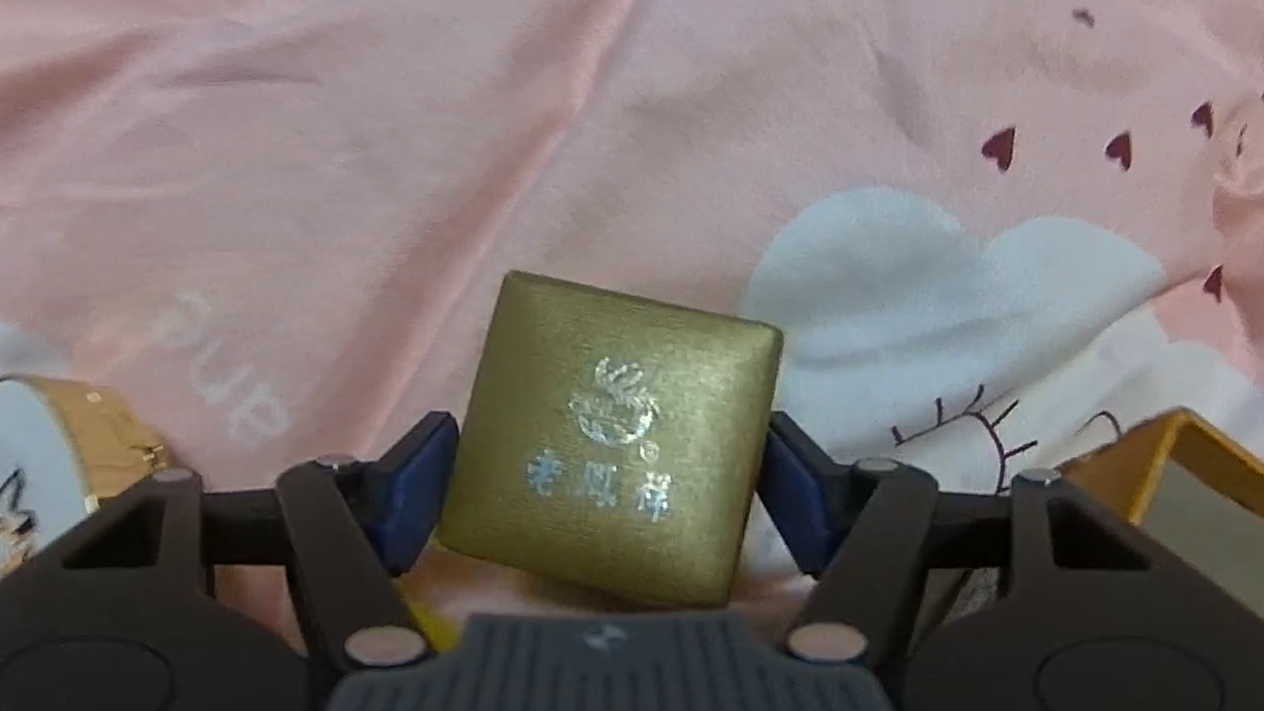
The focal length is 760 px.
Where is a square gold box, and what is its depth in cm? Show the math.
Pixel: (609, 436)
Edges: (577, 586), (644, 298)
Span in the image = sqrt((644 - 577)**2 + (586 - 298)**2) = 296 px
Real span ~ 5.4 cm
Distance from the camera = focal length * real span / span in the image = 760 * 5.4 / 296 = 13.9 cm
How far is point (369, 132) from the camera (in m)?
0.203
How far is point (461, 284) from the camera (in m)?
0.207
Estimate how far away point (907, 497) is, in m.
0.087
